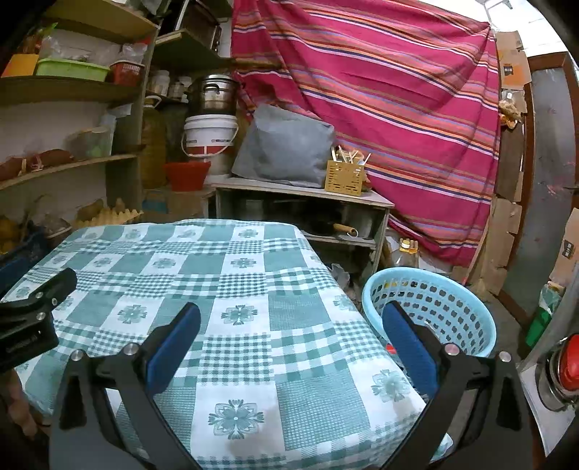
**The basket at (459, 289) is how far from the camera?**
339 millimeters.

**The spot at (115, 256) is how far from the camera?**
380 millimeters.

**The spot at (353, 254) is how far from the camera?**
1196 millimeters.

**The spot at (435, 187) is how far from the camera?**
1117 millimeters.

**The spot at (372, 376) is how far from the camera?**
192 millimeters.

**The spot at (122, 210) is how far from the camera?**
799 millimeters.

